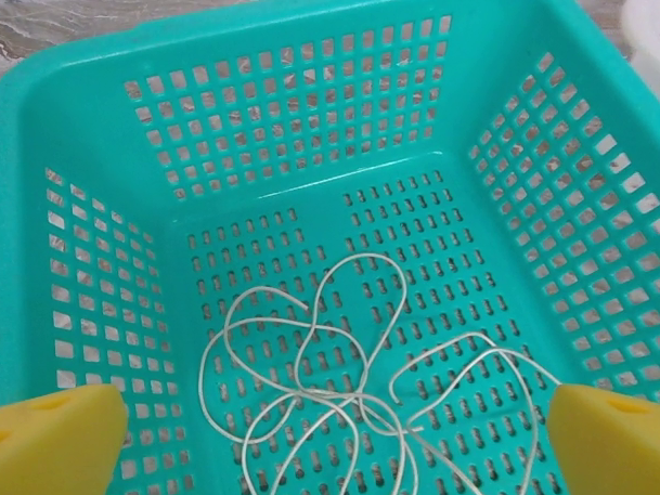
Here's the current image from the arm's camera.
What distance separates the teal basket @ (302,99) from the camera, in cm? 22.7 centimetres
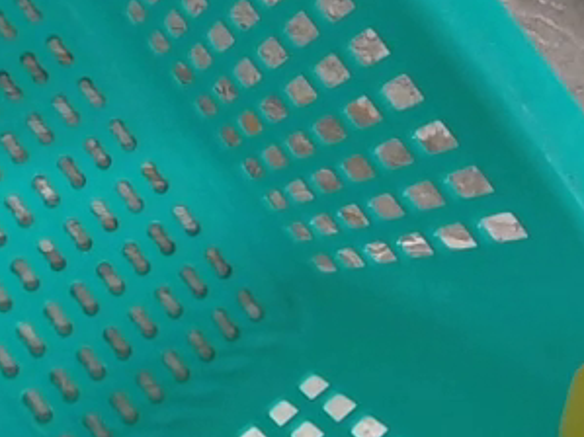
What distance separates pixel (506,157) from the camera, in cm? 14.4 centimetres
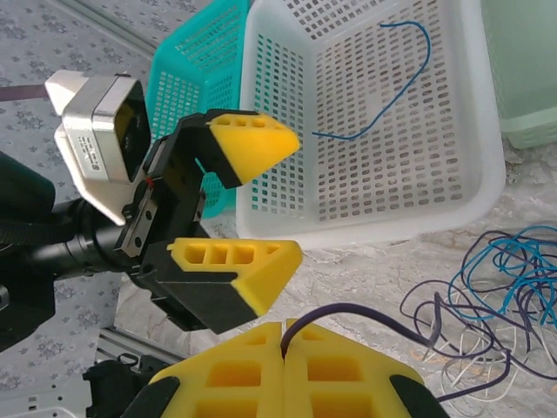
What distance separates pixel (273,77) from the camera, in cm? 45.8 centimetres
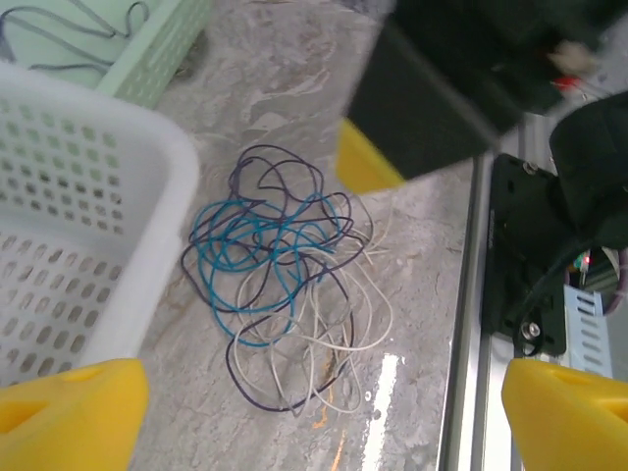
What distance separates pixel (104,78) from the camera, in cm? 22.2 centimetres
